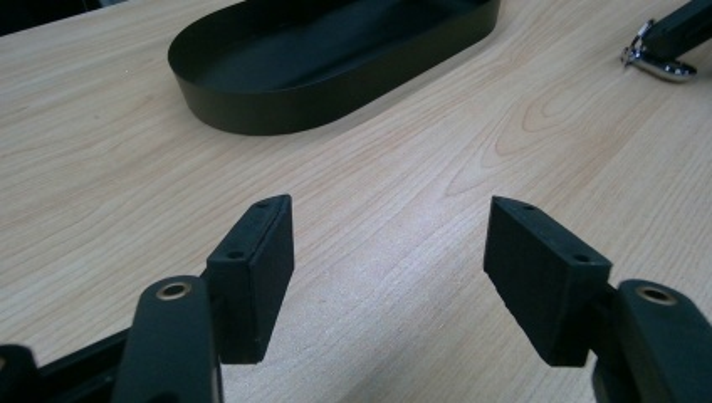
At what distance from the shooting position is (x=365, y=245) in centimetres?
17.2

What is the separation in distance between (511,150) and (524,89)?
0.068 meters

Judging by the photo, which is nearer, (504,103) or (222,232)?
(222,232)

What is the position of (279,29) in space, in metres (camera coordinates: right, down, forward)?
(-0.070, -0.158, 0.332)

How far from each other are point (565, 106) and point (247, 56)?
0.799 feet

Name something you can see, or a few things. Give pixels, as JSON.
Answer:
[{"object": "key ring", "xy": [667, 69]}]

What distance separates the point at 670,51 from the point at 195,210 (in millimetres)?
318

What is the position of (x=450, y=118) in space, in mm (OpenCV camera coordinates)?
(61, -54, 233)

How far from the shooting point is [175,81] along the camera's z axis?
0.288m

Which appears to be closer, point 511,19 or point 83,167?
point 83,167

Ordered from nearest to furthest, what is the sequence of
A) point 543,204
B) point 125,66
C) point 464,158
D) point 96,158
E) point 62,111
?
point 543,204 < point 464,158 < point 96,158 < point 62,111 < point 125,66

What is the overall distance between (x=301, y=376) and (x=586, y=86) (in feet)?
0.841

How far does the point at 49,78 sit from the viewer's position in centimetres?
30.6

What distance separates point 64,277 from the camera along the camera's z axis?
17.0cm

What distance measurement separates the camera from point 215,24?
293 millimetres

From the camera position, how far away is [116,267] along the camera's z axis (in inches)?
6.76

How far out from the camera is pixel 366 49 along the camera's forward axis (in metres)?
0.299

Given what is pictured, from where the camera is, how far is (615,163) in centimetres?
19.7
